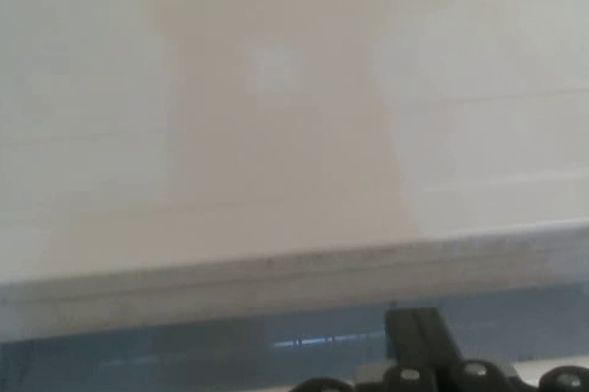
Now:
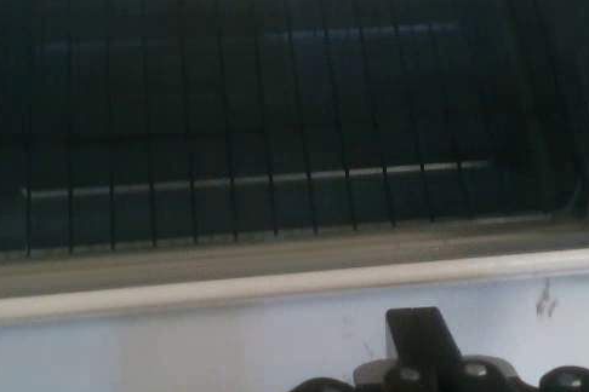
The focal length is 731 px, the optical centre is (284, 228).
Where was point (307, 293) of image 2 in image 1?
out of view
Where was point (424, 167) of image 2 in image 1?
hidden
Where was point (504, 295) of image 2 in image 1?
out of view
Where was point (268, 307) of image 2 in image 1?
out of view
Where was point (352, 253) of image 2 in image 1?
out of view
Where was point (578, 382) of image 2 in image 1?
on the gripper
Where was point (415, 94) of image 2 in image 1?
hidden
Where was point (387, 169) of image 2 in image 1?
hidden
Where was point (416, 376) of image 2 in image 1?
on the gripper
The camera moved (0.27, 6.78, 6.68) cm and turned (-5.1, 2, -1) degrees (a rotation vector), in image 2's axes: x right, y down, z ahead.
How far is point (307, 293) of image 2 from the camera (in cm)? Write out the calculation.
Match in image 1: out of view, so can't triangulate
Depth by eye ≈ 43.6 cm
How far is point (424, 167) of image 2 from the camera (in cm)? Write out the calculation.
Match in image 1: hidden, so can't triangulate
Depth by eye ≈ 47.7 cm
